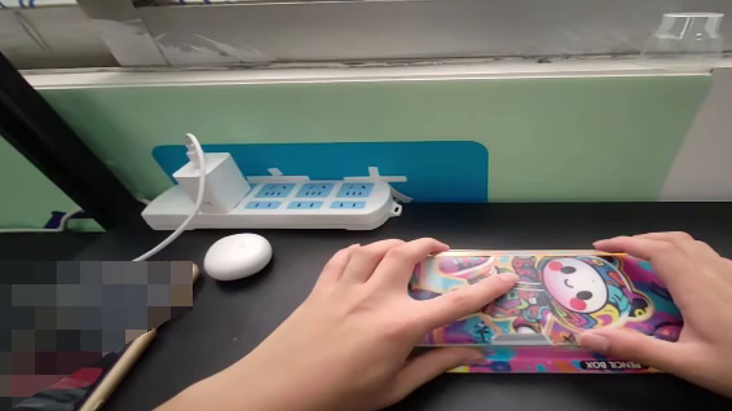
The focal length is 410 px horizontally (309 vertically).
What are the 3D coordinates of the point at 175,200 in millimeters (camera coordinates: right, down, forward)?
(-178, -7, 444)

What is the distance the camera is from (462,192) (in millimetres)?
434

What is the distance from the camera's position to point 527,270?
0.852 ft

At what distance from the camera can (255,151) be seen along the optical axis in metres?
0.45

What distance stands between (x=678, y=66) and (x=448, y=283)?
304mm

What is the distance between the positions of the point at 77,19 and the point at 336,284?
1.619 feet

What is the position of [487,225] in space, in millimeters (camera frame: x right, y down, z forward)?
(140, 31, 455)

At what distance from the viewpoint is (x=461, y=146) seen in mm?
396

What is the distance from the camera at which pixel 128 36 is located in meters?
0.44

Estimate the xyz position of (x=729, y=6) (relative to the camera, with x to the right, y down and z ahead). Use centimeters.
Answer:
(31.9, -23.6, 30.1)

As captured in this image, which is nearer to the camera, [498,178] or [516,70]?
[516,70]

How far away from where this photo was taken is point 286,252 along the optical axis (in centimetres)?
40.1

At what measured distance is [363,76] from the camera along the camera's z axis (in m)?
0.38

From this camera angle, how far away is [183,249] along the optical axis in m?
0.45

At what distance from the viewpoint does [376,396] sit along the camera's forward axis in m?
0.22

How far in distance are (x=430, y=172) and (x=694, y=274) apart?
0.27 metres

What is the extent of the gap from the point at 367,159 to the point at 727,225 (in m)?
0.40

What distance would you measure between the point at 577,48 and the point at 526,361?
1.194 ft

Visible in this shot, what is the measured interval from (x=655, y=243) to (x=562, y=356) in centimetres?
11.5
